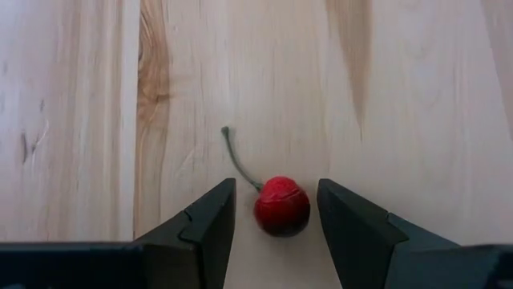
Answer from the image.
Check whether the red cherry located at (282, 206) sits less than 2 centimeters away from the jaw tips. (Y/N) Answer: Y
